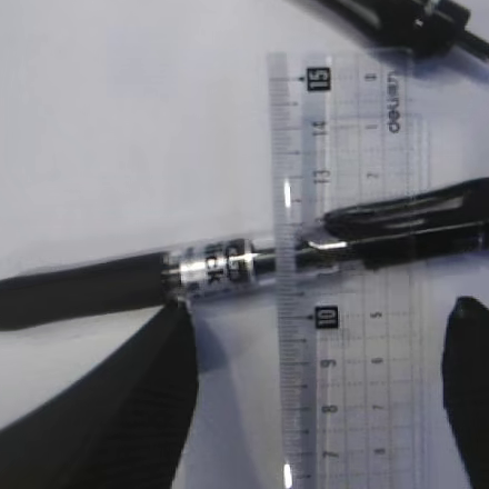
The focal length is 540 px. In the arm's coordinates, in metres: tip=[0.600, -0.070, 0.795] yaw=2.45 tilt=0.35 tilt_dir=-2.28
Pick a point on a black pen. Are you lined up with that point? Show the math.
Black pen: pixel (299, 249)
Spot straight below the gripper: (316, 310)
Gap right in the image ≈ -0.003 m
Gap up in the image ≈ 0.014 m
Image right, in the arm's axes = (cos(yaw), sin(yaw)) = (cos(2.45), sin(2.45)) = (-0.770, 0.638)
Image up, in the arm's axes = (-sin(yaw), cos(yaw)) = (-0.638, -0.770)
Move = gap right × image right + gap up × image up = -0.003 × (-0.770, 0.638) + 0.014 × (-0.638, -0.770) = (-0.007, -0.013) m
Goal = tip + move = (0.600, -0.070) + (-0.007, -0.013) = (0.593, -0.083) m
Length of the move = √((-0.007)² + (-0.013)²) = 0.015 m
Lined up (within 0.02 m)? 0.015 < 0.02, so yes
